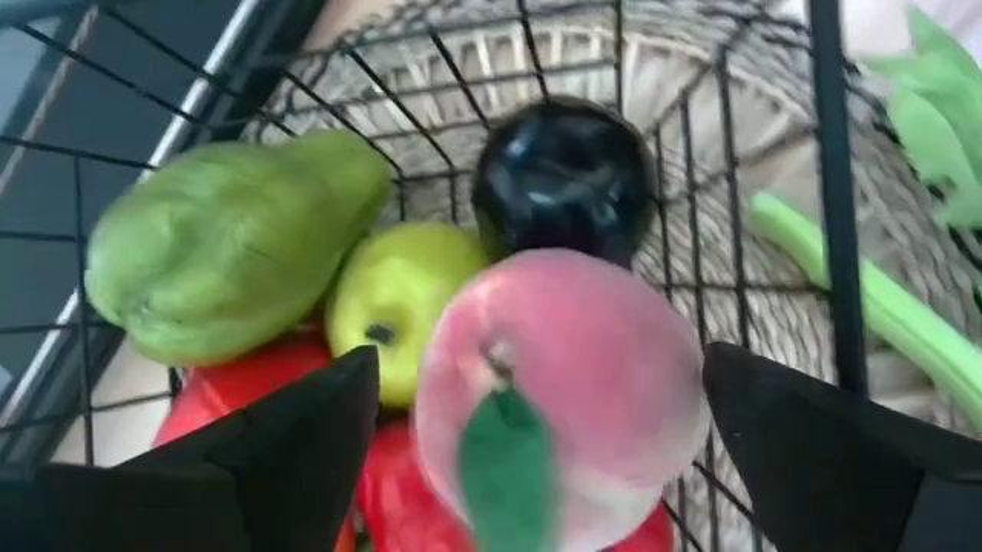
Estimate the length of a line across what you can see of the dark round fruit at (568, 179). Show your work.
True size ≈ 5.9 cm
Edges: (472, 173), (653, 186)
Size in the image = √((653 - 472)² + (186 - 173)²) = 181 px
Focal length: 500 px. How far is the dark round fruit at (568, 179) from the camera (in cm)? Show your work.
Depth = focal length · true size / size in the image = 500 · 5.9 / 181 = 16.3 cm
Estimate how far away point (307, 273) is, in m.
0.155
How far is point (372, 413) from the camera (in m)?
0.101
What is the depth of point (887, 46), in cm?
19.8
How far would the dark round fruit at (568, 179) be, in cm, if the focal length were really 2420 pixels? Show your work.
Depth = focal length · true size / size in the image = 2420 · 5.9 / 181 = 78.9 cm
